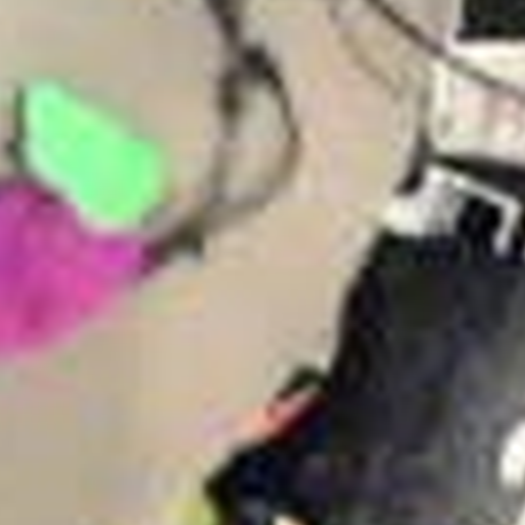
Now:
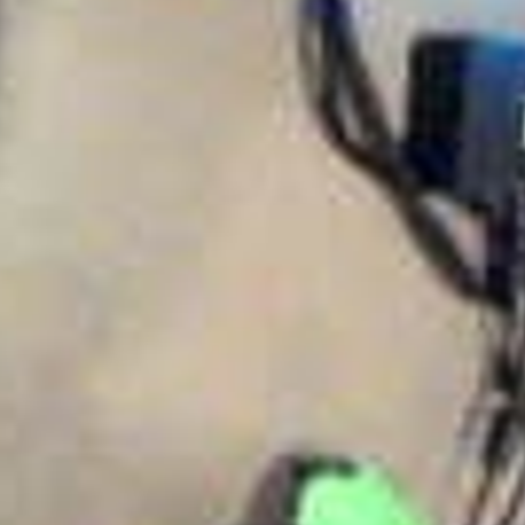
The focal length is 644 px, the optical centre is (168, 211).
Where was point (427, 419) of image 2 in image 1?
[157, 61]
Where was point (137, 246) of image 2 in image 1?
out of view
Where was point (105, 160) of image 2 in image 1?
out of view
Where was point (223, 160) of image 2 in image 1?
out of view
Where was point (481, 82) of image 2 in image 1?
out of view
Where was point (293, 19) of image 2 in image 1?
out of view
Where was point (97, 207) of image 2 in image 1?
out of view
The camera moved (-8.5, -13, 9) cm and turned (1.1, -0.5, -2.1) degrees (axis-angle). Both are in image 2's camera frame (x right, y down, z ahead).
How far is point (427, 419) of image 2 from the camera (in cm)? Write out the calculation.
Match in image 1: (157, 61)
Lens distortion: too large to triangulate
Depth ≈ 19.4 cm
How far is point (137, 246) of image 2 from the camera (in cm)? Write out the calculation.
Match in image 1: out of view, so can't triangulate
Depth ≈ 11.4 cm
